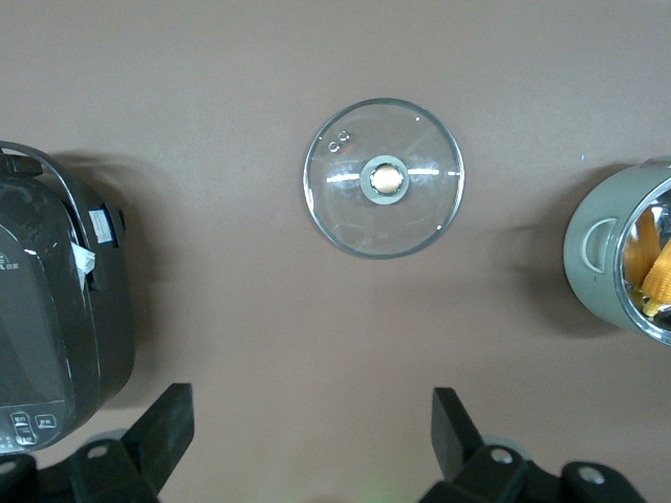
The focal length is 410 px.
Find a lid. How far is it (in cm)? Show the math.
Pixel: (419, 215)
Edge pixels: (383, 97), (383, 258)
Size in pixels = 258 − 97 = 161 px
Real size ≈ 24.1 cm
Distance = focal length × real size ÷ size in pixels = 410 × 24.1 ÷ 161 = 61.4 cm
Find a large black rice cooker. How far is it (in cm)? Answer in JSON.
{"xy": [53, 303], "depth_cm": 45.7}
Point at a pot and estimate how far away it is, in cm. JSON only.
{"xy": [591, 257], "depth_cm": 54.0}
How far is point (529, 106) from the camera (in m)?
0.603
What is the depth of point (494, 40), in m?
0.589
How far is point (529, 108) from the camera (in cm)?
60.3
